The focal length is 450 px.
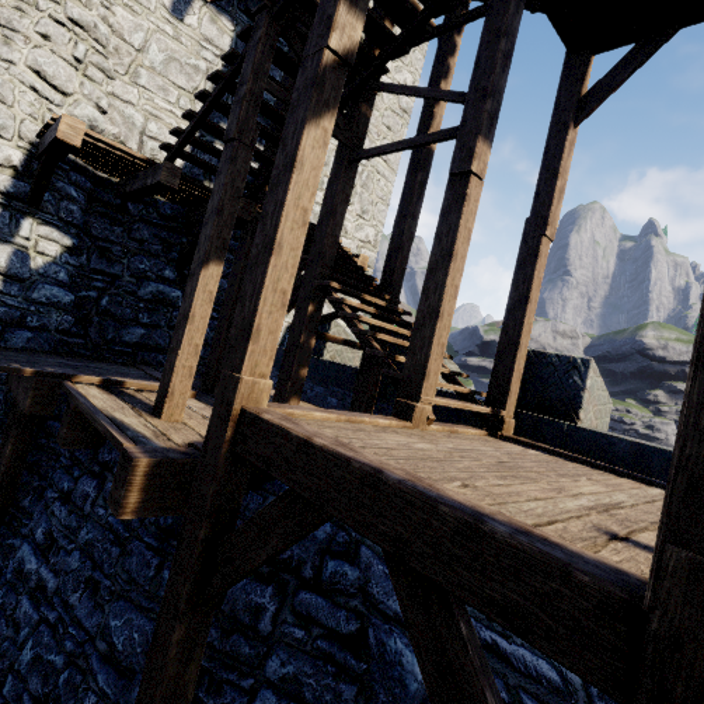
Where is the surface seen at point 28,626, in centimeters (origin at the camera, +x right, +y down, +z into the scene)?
(-340, 290, 516)

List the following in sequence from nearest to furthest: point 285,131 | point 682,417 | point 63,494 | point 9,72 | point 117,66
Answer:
point 682,417 → point 285,131 → point 63,494 → point 9,72 → point 117,66

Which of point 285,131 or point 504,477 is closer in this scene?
point 504,477

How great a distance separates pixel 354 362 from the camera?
37.2 ft

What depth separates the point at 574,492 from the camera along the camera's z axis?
3162 mm

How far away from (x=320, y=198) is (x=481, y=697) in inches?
460

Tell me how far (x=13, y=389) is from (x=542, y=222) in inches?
311

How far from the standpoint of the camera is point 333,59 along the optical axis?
338 cm

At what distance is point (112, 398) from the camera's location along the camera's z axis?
5.94 metres

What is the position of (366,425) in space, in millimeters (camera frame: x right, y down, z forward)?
(151, 653, 4071)

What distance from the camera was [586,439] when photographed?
5832 millimetres

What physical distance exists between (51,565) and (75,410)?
5.70ft

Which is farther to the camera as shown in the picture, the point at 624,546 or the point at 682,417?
the point at 624,546

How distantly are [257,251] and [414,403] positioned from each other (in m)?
2.23

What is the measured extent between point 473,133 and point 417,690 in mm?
5021

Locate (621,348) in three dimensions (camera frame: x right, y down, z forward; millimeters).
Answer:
(48281, -734, 76593)

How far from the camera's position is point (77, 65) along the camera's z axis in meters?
8.12

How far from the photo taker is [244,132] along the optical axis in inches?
212

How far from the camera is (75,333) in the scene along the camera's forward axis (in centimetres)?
862

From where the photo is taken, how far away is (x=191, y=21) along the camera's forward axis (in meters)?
9.29

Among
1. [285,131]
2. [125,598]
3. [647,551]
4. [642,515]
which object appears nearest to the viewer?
[647,551]

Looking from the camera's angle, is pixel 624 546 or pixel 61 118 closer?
pixel 624 546

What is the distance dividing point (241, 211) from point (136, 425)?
4476 millimetres
